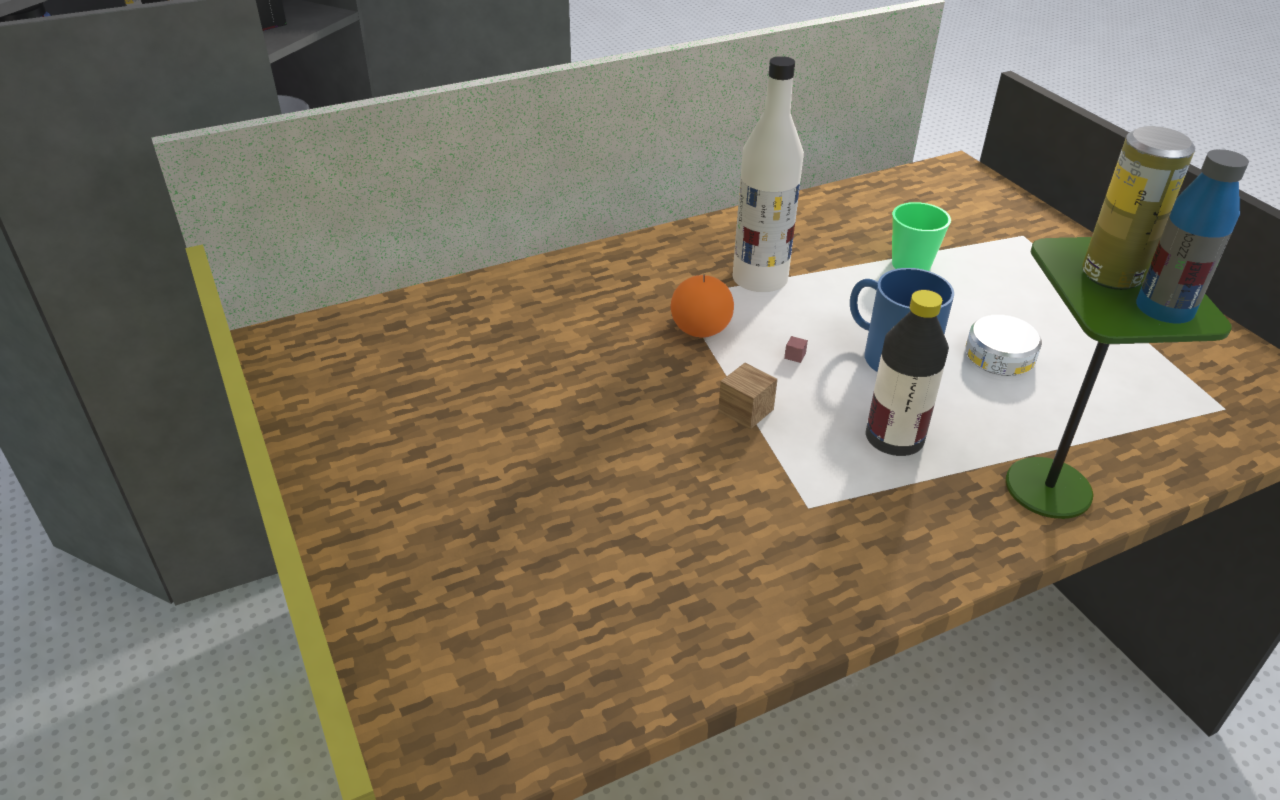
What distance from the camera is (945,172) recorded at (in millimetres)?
1626

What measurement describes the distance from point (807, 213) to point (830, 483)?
576 millimetres

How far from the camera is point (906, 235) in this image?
135.3cm

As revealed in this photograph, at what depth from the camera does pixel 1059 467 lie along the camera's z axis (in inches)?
41.36

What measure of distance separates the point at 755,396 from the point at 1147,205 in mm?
434

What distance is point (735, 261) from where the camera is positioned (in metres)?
1.361

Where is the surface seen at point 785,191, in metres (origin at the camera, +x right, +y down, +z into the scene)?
(0.182, -0.260, 1.265)

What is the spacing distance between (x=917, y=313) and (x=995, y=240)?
0.527 metres

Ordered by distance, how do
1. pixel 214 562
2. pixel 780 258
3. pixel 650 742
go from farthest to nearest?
pixel 214 562
pixel 780 258
pixel 650 742

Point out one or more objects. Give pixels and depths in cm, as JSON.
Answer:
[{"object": "block", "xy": [747, 395], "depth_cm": 112.2}, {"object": "cup", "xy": [917, 241], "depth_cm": 135.1}]

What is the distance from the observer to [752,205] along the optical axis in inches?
50.52

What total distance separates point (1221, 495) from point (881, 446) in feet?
1.177

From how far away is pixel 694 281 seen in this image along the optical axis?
1.247 metres

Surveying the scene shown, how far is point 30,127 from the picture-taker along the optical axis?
49.50 inches

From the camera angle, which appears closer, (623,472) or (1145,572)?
(623,472)

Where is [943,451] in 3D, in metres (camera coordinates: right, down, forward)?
(0.336, 0.057, 1.122)

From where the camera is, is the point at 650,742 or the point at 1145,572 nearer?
the point at 650,742

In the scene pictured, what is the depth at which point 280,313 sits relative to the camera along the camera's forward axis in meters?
1.436
